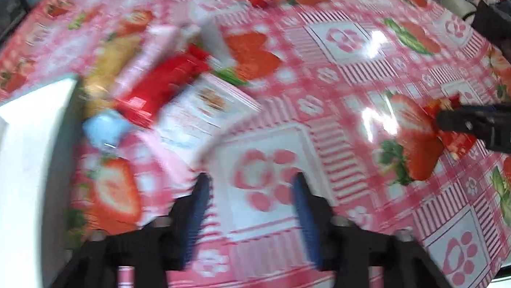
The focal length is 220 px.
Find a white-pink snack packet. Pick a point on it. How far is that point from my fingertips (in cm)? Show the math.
Where the fingertips would meet: at (249, 181), depth ≈ 13.1 cm
White-pink snack packet: at (205, 111), depth ≈ 14.9 cm
Ahead = object depth - fingertip depth = 14.9 - 13.1 = 1.8 cm
Right of the fingertips ≈ -3.0 cm
Down from the fingertips ≈ -4.3 cm
Straight-line distance = √(ahead² + right² + down²) = √(1.8² + (-3.0)² + (-4.3)²) = 5.5 cm
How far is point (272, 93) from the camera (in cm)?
17.7
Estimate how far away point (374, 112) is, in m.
0.16
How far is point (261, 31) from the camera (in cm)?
22.5
